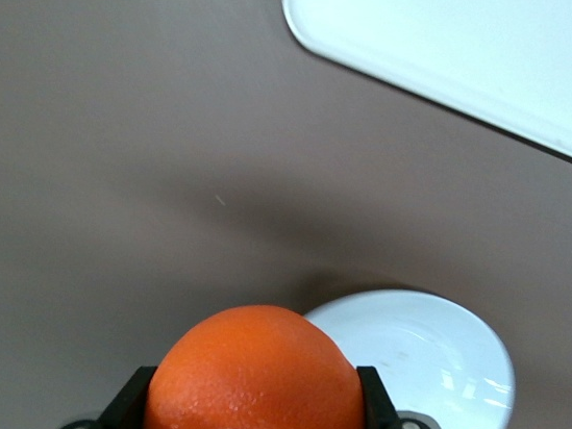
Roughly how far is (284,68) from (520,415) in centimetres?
39.2

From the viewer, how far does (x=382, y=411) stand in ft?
0.387

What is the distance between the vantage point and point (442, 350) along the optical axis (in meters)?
0.350

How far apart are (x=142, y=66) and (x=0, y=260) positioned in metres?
0.197

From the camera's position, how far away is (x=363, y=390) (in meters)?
0.134

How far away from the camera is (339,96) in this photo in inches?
11.94

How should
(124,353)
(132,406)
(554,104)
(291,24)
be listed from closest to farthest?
(132,406) → (291,24) → (554,104) → (124,353)

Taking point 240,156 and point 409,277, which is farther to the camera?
point 409,277

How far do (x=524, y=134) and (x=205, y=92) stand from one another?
0.245 m

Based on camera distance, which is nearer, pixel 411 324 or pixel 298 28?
pixel 298 28

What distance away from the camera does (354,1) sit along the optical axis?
0.284 metres

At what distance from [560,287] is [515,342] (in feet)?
0.204

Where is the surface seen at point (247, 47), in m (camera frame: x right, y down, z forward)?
(-0.028, -0.119, 0.292)

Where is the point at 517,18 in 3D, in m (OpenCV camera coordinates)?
(0.164, -0.140, 0.291)

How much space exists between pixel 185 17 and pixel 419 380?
0.354 meters

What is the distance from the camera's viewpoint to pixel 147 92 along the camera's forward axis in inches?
11.67

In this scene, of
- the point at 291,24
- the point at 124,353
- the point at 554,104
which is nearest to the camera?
the point at 291,24

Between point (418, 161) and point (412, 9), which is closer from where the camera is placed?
point (412, 9)

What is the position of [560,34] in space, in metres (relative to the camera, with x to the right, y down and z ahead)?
(0.197, -0.129, 0.295)

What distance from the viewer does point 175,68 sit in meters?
0.293

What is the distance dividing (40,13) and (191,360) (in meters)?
0.279

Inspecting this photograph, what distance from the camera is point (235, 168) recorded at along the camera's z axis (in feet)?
1.029

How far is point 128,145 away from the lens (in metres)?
0.305
